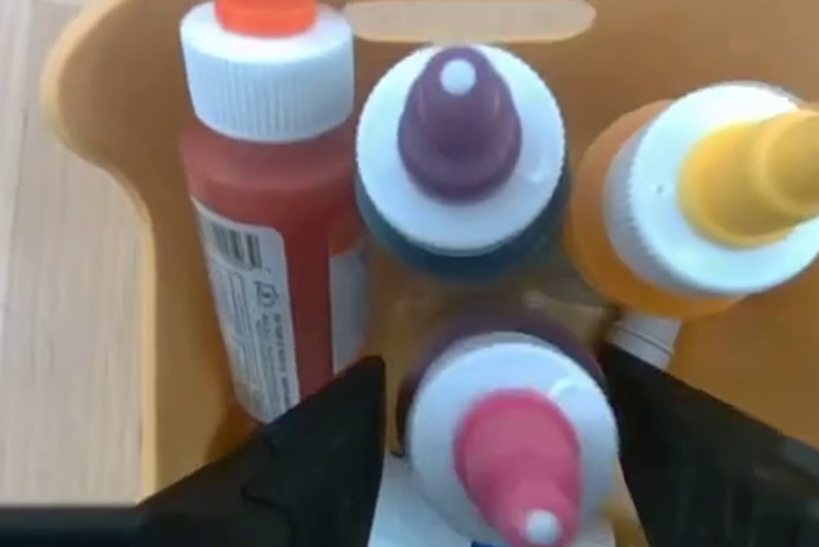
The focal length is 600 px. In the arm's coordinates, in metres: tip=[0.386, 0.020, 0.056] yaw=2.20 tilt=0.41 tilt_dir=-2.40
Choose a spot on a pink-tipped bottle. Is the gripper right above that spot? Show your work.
Pink-tipped bottle: pixel (512, 433)
Where the gripper would land: (490, 396)
Gap right in the image ≈ 0.001 m
Gap up in the image ≈ 0.000 m
Image right, in the arm's axes = (cos(yaw), sin(yaw)) = (cos(2.20), sin(2.20)) = (-0.589, 0.808)
Image up, in the arm's axes = (-sin(yaw), cos(yaw)) = (-0.808, -0.589)
Move = gap right · image right + gap up · image up = 0.001 · (-0.589, 0.808) + 0.000 · (-0.808, -0.589) = (-0.001, 0.001) m
Target = tip + move = (0.386, 0.020) + (-0.001, 0.001) = (0.385, 0.021) m
Length of the move = √((-0.001)² + 0.001²) = 0.001 m
Lined up (within 0.02 m)? 0.001 < 0.02, so yes
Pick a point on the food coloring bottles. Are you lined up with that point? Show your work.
Food coloring bottles: pixel (453, 170)
Where the gripper would land: (490, 396)
Gap right in the image ≈ -0.007 m
Gap up in the image ≈ 0.033 m
Image right, in the arm's axes = (cos(yaw), sin(yaw)) = (cos(2.20), sin(2.20)) = (-0.589, 0.808)
Image up, in the arm's axes = (-sin(yaw), cos(yaw)) = (-0.808, -0.589)
Move = gap right · image right + gap up · image up = -0.007 · (-0.589, 0.808) + 0.033 · (-0.808, -0.589) = (-0.023, -0.025) m
Target = tip + move = (0.386, 0.020) + (-0.023, -0.025) = (0.363, -0.005) m
Length of the move = √((-0.023)² + (-0.025)²) = 0.034 m
Lined up (within 0.02 m)? 0.034 ≥ 0.02, so no
